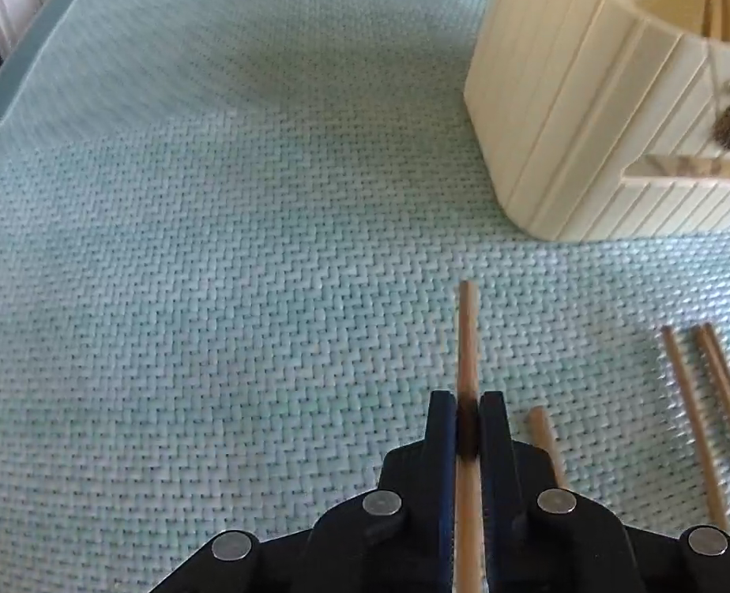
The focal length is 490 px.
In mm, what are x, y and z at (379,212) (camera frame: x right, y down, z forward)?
(6, -39, 225)

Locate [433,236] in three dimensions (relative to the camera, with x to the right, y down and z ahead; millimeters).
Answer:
(31, -27, 220)

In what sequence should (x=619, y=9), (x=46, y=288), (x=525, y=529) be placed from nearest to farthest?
(x=525, y=529), (x=619, y=9), (x=46, y=288)

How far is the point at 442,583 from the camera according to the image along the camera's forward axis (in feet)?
0.207

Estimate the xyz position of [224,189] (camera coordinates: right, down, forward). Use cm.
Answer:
(-6.9, -5.1, 22.7)

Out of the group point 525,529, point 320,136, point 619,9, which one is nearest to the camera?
point 525,529

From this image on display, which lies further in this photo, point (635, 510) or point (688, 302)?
point (688, 302)

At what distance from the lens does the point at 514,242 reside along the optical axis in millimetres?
221

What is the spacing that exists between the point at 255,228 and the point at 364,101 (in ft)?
0.329

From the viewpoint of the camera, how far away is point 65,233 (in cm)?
21.2

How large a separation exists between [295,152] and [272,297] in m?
0.081

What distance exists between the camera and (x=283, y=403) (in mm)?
182

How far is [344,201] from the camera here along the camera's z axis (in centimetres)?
22.7

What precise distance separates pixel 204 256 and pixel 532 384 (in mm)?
151

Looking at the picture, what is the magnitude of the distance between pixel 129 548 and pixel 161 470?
0.035m

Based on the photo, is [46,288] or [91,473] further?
[46,288]

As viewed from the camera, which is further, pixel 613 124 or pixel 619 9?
pixel 613 124

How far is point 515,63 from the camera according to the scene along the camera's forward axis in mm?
198

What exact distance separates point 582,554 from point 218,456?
0.144 metres

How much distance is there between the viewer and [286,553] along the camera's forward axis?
0.071 metres

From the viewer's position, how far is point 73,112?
25.1cm

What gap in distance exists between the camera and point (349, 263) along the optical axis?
211mm

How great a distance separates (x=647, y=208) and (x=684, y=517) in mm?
142
